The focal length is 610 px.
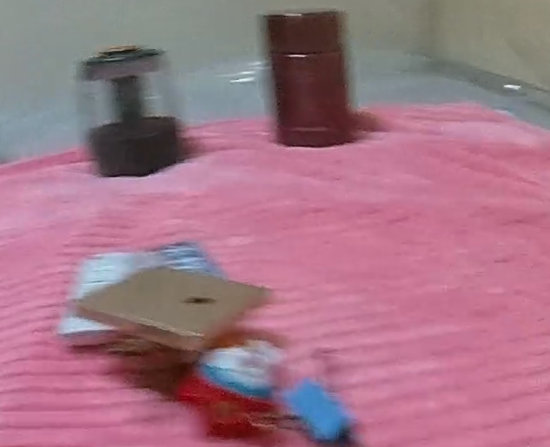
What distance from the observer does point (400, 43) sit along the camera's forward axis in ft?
5.42

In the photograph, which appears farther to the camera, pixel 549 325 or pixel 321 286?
pixel 321 286

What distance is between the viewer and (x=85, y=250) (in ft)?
1.72

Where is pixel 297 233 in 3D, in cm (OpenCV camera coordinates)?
(2.0, 0.8, 54.8)

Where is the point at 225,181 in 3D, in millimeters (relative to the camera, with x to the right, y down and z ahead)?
(-52, -45, 669)

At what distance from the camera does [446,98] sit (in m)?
1.18

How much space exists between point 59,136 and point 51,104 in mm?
419

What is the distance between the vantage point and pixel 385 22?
1622 mm

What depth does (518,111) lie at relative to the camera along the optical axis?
1069 mm

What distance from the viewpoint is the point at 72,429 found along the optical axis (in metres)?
0.31

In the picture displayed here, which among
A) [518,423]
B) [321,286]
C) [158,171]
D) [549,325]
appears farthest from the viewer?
[158,171]

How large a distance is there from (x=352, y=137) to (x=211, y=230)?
345mm

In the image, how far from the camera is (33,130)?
1.18 m

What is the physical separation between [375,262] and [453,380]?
158 millimetres

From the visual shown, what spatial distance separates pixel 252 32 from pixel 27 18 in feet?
1.80

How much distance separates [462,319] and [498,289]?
0.185 feet

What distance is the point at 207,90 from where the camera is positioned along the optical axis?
1.36 m

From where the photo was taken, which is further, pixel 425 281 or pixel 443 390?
pixel 425 281

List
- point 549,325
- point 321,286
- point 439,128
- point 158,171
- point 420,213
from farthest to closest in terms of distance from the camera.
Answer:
point 439,128 > point 158,171 > point 420,213 > point 321,286 > point 549,325

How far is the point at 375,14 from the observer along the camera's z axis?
5.278 feet

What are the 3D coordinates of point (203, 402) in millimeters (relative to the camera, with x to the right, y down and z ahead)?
(-35, 89, 302)

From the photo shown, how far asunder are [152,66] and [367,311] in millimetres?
461

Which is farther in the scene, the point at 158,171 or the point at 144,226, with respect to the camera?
the point at 158,171
